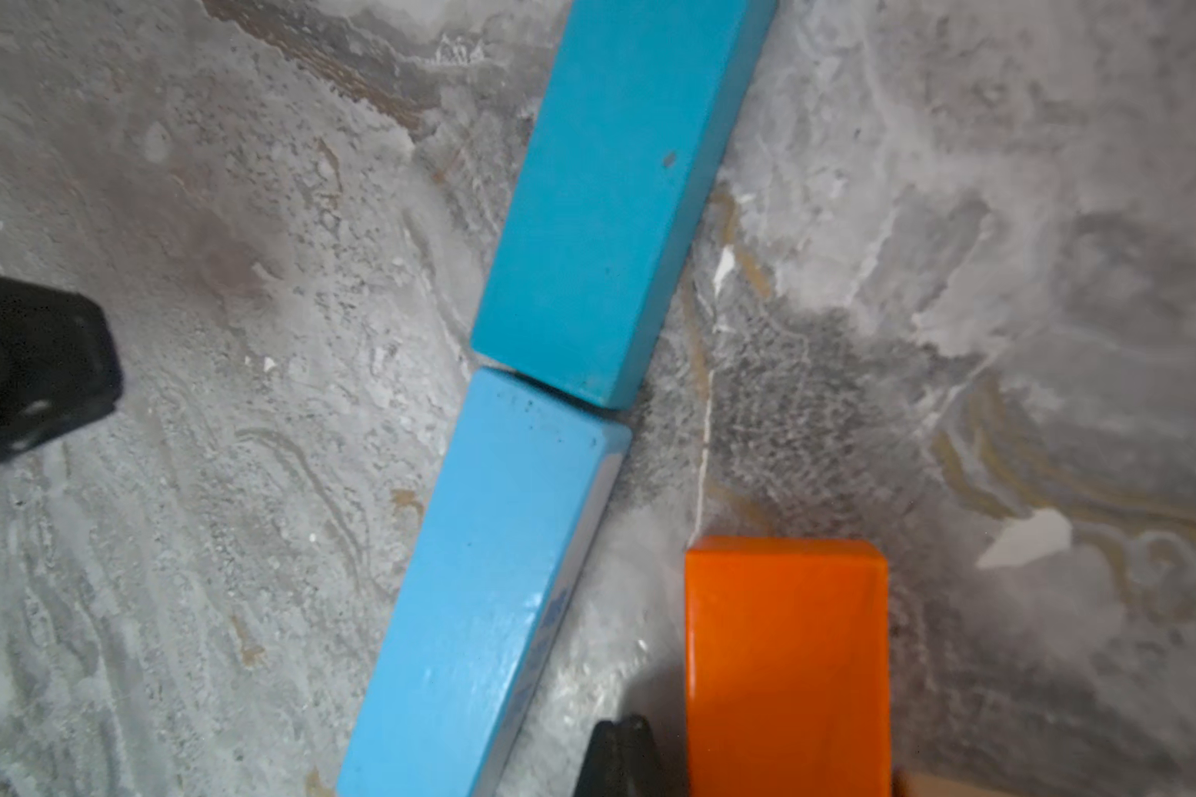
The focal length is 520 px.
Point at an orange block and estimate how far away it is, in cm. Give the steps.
Position in the image: (769, 771)
Endpoints: (686, 732), (888, 728)
Span in the image = sqrt((888 - 686)**2 + (732 - 728)**2) = 202 px
Real span ~ 2.7 cm
Distance = focal length * real span / span in the image = 520 * 2.7 / 202 = 7.0 cm
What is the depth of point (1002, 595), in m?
0.080
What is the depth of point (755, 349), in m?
0.090
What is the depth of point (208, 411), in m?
0.135
